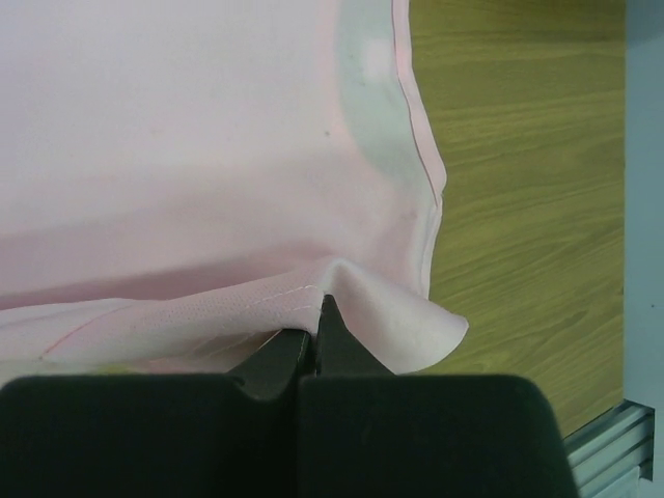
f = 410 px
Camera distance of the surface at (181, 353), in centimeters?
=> The depth of the surface at (181, 353) is 15.9 centimeters.
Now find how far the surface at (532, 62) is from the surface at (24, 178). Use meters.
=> A string stretched from the surface at (24, 178) to the surface at (532, 62) would measure 0.341 meters.
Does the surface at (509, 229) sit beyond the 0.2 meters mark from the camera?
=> yes
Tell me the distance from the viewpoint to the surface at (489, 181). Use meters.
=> The z-distance from the camera to the surface at (489, 181) is 0.307 meters.
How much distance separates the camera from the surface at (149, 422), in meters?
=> From the viewpoint of this photo, the surface at (149, 422) is 0.032 meters away.
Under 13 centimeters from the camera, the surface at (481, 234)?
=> no
